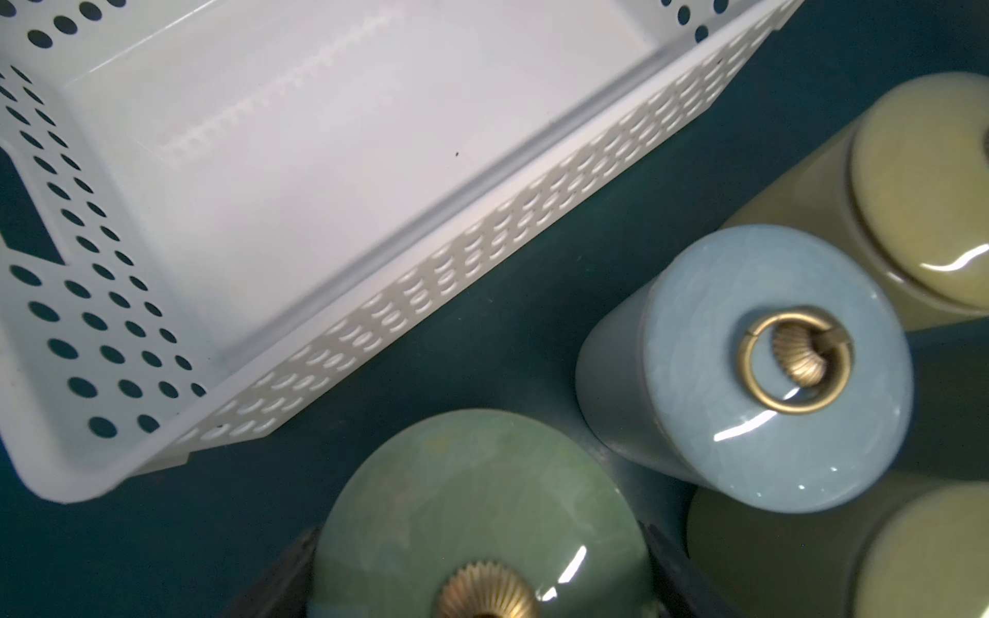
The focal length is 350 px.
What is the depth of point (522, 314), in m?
0.186
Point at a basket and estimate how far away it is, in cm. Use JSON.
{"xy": [273, 170], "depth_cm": 19.3}
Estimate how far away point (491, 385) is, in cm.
18.0
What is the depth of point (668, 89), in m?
0.123
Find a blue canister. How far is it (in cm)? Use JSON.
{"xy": [747, 374], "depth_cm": 8.8}
